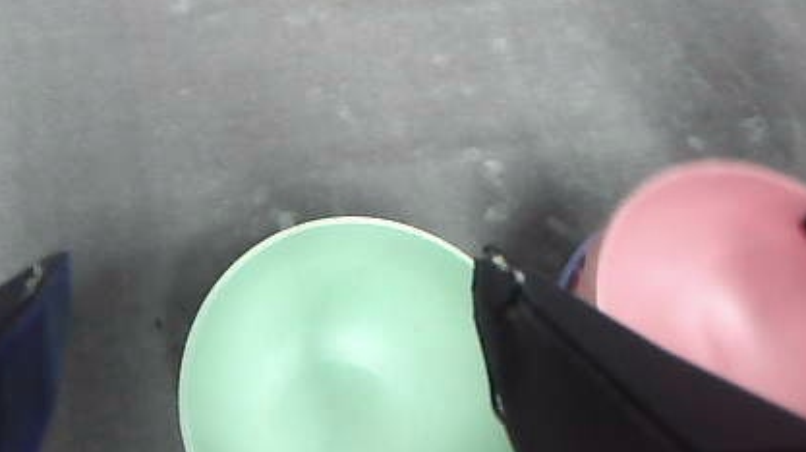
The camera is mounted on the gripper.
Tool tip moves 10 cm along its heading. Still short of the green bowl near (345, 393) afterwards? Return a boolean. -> True
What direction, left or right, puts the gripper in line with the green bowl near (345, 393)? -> Right
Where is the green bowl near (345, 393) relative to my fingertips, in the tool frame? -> 3.3 cm to the right / 19.8 cm down / 22.0 cm forward
